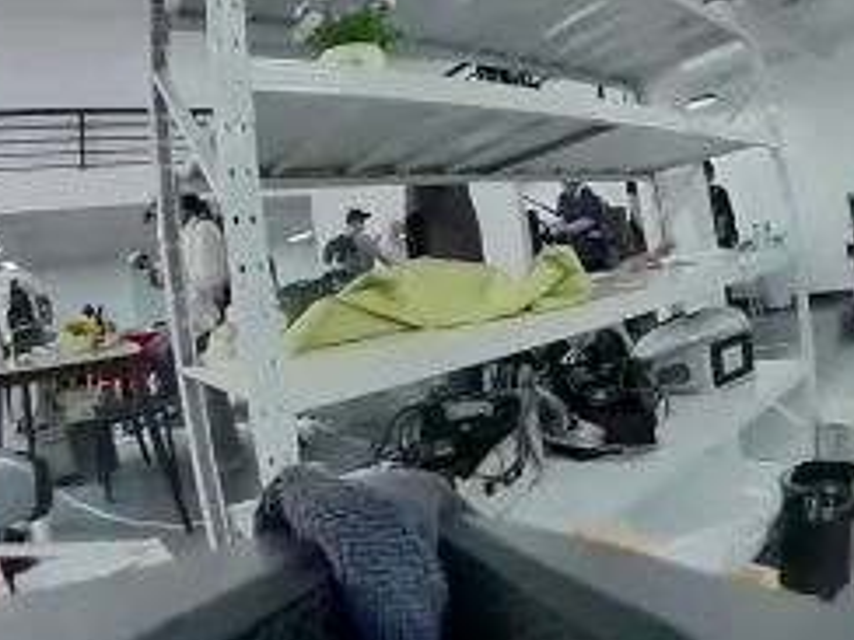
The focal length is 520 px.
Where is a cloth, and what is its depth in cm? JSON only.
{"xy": [432, 292], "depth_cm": 102.6}
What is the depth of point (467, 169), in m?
1.66
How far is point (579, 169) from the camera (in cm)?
184.8
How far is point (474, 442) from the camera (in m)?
1.11
